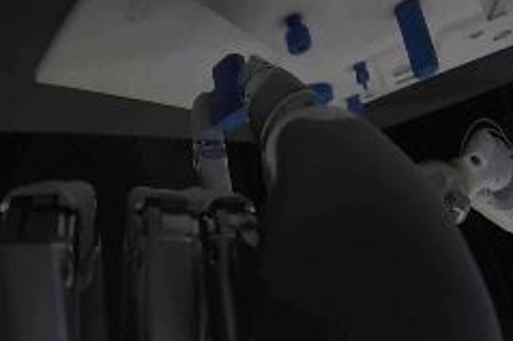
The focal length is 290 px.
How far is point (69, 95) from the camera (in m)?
0.183
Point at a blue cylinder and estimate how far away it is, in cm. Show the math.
Position in the image: (421, 54)
Edge pixels: (406, 1), (428, 75)
Span in the image = sqrt((428 - 406)^2 + (75 - 1)^2) = 77 px
Actual span: about 3.7 cm
Depth = focal length * actual span / span in the image = 290 * 3.7 / 77 = 13.9 cm
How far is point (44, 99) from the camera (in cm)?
17.4
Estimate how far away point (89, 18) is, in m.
0.115
